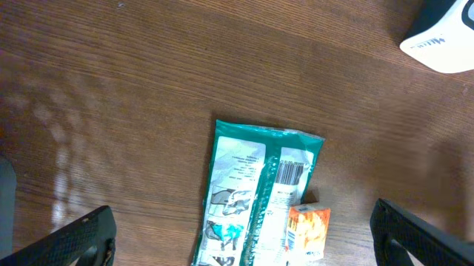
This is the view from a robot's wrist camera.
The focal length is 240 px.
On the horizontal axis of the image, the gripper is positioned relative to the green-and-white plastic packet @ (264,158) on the left.
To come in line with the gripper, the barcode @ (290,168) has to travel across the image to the left.
